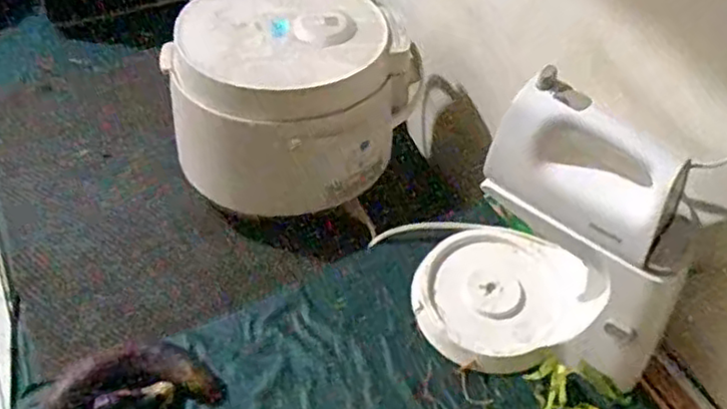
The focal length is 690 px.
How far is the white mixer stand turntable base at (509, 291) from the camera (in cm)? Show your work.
Endpoints: (410, 299), (607, 299)
Real size ≈ 23.1 cm
Apparent size = 607 − 410 = 197 px
Distance from the camera = focal length × real size / apparent size = 690 × 23.1 / 197 = 80.9 cm
